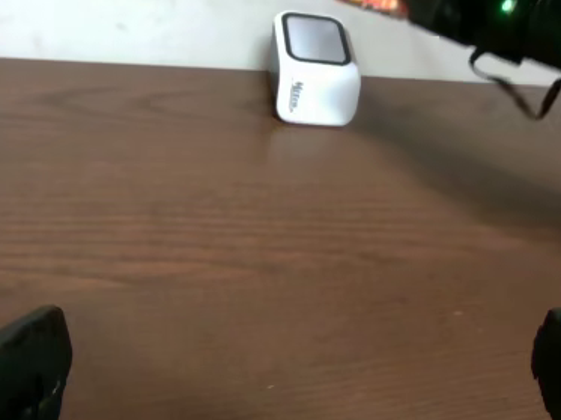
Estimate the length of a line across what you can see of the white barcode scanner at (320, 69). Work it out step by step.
Physical span ≈ 9.1 cm
Endpoints: (271, 69), (358, 69)
Span in the image = 358 - 271 = 87 px
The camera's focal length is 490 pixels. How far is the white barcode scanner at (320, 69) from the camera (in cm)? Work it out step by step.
Distance from the camera = focal length × physical span / span in the image = 490 × 9.1 / 87 = 51.3 cm
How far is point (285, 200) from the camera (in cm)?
41.0
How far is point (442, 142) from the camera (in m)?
0.557
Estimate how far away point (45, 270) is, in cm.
30.4
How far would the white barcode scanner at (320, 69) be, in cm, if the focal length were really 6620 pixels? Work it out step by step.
Distance from the camera = focal length × physical span / span in the image = 6620 × 9.1 / 87 = 692.4 cm
